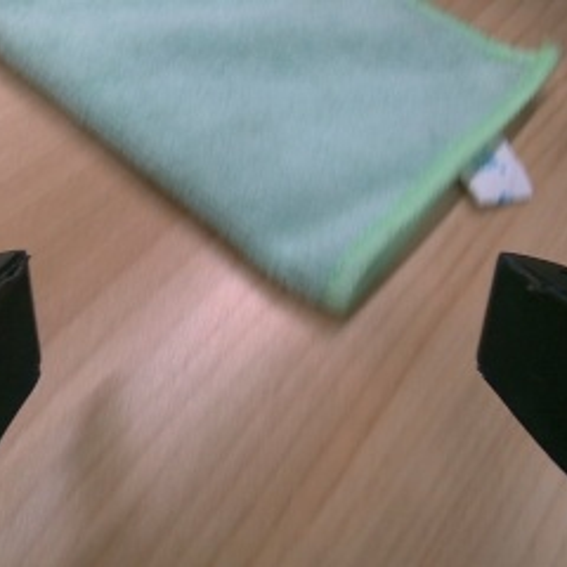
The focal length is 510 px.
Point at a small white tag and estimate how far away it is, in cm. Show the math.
Position in the image: (497, 180)
Endpoints: (482, 157), (509, 201)
Size in the image = √((509 − 482)² + (201 − 157)²) = 52 px
Physical size ≈ 1.6 cm
Depth = focal length × physical size ÷ size in the image = 510 × 1.6 ÷ 52 = 15.7 cm
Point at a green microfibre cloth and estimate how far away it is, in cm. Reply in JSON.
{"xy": [305, 112], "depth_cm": 15.4}
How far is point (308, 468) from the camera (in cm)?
11.9
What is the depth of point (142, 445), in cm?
12.0
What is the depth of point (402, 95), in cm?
16.0
